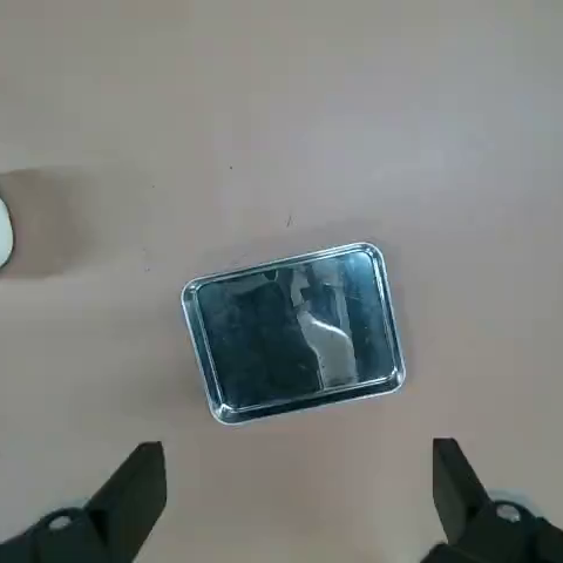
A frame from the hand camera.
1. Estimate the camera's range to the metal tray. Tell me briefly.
0.601 m, roughly.
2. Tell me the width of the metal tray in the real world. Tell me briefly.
roughly 0.266 m
